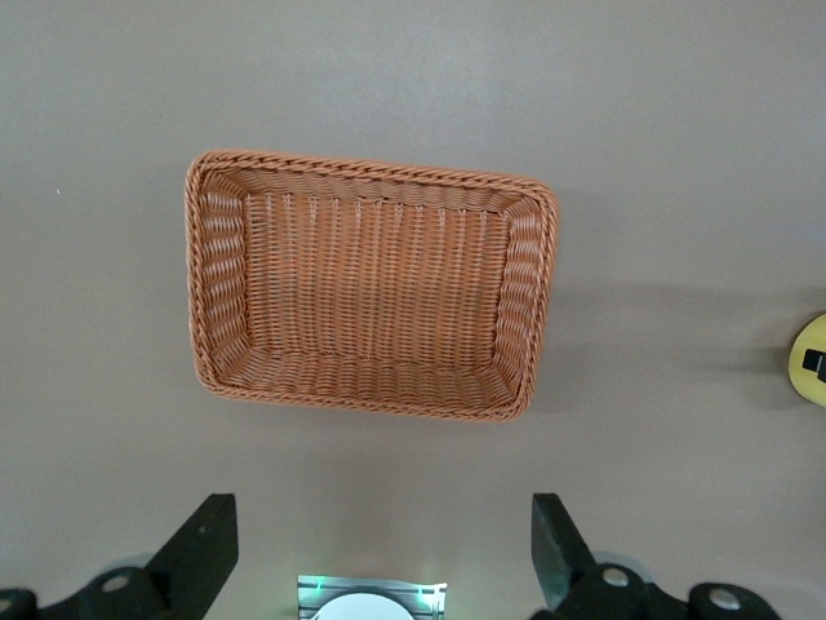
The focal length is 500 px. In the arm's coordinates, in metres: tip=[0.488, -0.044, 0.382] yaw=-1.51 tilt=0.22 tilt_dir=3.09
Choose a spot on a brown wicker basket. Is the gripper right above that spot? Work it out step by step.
Brown wicker basket: at (356, 284)
Going straight down, the gripper lands at: (415, 264)
Gap right in the picture ≈ -0.064 m
Gap up in the picture ≈ -0.020 m
Picture right, in the arm's axes = (cos(yaw), sin(yaw)) = (cos(-1.51), sin(-1.51)) = (0.061, -0.998)
Picture up, in the arm's axes = (-sin(yaw), cos(yaw)) = (0.998, 0.061)
Move = gap right * picture right + gap up * picture up = -0.064 * (0.061, -0.998) + (-0.020) * (0.998, 0.061) = (-0.024, 0.063) m
New position = tip + move = (0.488, -0.044) + (-0.024, 0.063) = (0.464, 0.019) m
Length of the move = sqrt((-0.024)^2 + 0.063^2) = 0.067 m
Lined up (within 0.02 m)? 0.067 >= 0.02, so no
